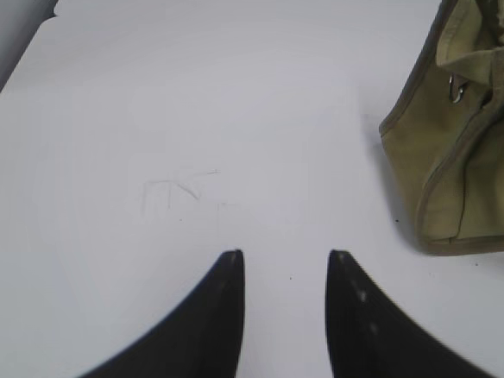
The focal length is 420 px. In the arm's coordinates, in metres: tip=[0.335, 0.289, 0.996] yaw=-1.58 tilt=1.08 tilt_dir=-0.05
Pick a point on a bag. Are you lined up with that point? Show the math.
Bag: pixel (469, 139)
Going straight down, the gripper lands: below the picture
Offset right in the picture ~ 0.087 m
Offset up in the picture ~ 0.085 m
Picture right, in the arm's axes = (cos(yaw), sin(yaw)) = (cos(-1.58), sin(-1.58)) = (-0.009, -1.000)
Picture up, in the arm's axes = (-sin(yaw), cos(yaw)) = (1.000, -0.009)
Move = offset right * picture right + offset up * picture up = 0.087 * (-0.009, -1.000) + 0.085 * (1.000, -0.009) = (0.084, -0.088) m
Goal = tip + move = (0.335, 0.289) + (0.084, -0.088) = (0.419, 0.201) m
Distance to move = sqrt(0.084**2 + (-0.088)**2) = 0.122 m
Lined up (within 0.02 m)? 0.122 >= 0.02, so no
